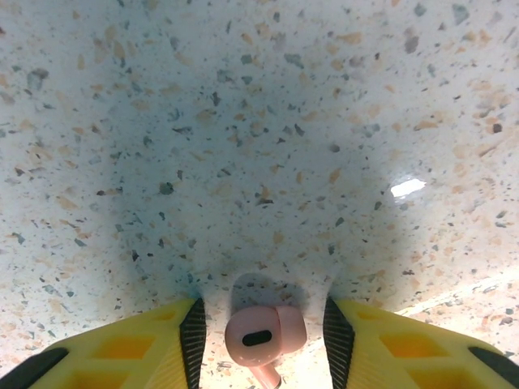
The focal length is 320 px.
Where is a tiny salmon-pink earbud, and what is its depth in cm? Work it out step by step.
Location: (260, 332)
Endpoints: (246, 366), (281, 306)
Apparent size = √((281 - 246)² + (366 - 306)²) = 69 px
Actual size ≈ 1.8 cm
Depth = focal length × actual size / apparent size = 320 × 1.8 / 69 = 8.3 cm
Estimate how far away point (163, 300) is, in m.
0.092
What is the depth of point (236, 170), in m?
0.076
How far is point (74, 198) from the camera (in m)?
0.081
